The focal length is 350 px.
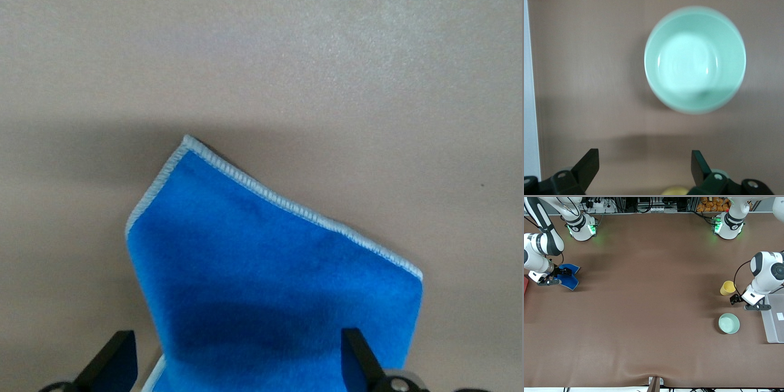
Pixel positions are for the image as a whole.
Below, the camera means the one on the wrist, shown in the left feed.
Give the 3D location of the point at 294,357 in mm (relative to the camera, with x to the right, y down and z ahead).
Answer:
(18, 86, 185)

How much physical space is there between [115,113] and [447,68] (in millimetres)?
163

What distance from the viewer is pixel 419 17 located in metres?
0.161

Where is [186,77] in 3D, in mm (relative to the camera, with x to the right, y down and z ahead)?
(-36, -58, 172)

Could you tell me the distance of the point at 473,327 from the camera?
20.9 cm

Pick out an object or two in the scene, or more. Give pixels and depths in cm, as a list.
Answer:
- cloth (274,300): 19.0 cm

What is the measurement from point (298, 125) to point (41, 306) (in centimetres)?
18.8

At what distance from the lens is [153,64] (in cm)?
17.0

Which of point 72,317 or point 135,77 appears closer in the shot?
point 135,77

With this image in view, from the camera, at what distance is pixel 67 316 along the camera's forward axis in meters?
0.215

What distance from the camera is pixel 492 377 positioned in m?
0.220

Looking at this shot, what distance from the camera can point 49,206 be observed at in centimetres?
19.3

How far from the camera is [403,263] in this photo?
19.4cm

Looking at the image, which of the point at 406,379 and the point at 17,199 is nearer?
the point at 406,379

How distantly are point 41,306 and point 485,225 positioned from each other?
10.35 inches

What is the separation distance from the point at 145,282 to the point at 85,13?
13.6 centimetres

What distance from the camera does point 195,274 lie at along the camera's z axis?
19.0 centimetres

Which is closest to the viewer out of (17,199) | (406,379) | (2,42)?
(406,379)
